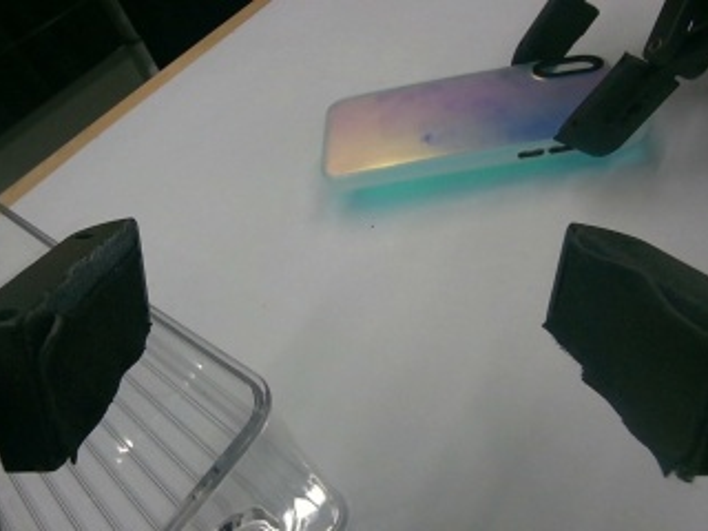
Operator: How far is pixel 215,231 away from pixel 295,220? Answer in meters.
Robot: 0.050 m.
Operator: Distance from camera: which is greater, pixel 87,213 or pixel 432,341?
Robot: Pixel 87,213.
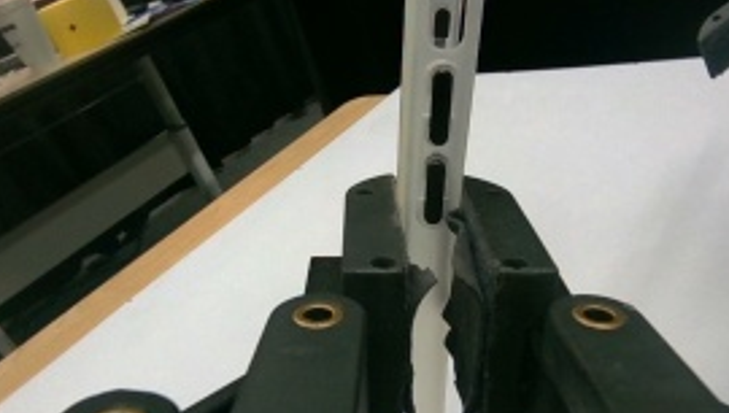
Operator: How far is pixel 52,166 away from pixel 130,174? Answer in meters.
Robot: 0.245 m.
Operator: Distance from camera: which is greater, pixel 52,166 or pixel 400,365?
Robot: Pixel 52,166.
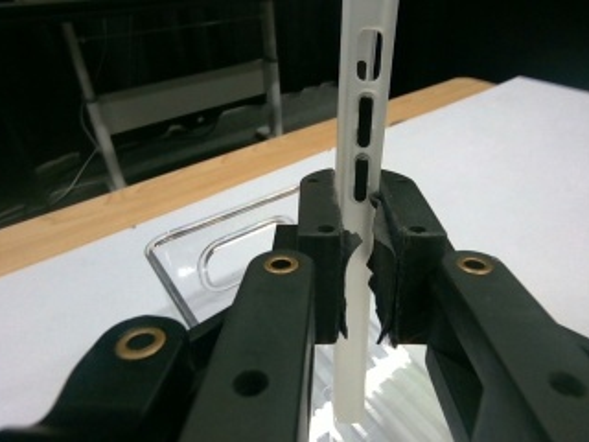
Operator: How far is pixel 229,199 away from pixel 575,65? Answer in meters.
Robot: 0.971 m.
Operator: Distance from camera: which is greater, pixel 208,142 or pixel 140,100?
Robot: Pixel 208,142.
